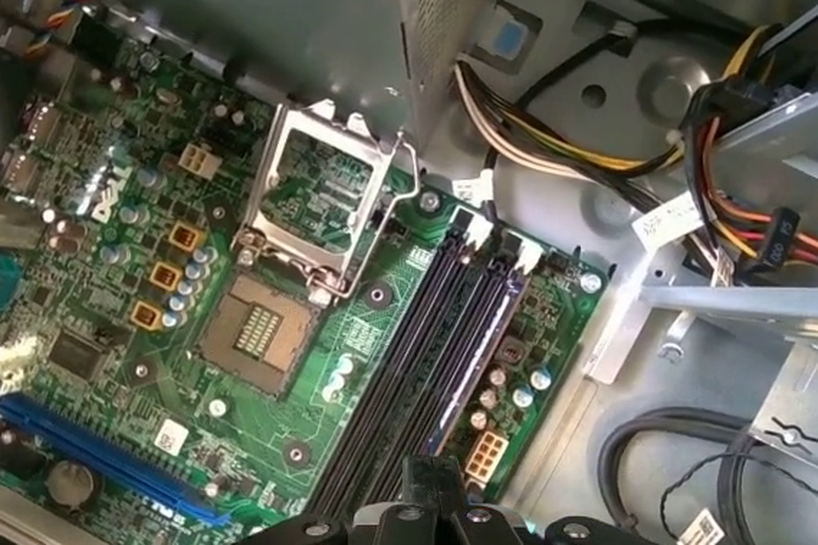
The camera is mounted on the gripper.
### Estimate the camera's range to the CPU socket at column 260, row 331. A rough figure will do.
24 centimetres

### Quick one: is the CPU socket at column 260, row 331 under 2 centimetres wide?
no

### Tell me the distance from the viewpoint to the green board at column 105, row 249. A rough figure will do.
23 centimetres

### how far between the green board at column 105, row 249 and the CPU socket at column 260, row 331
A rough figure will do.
7 centimetres

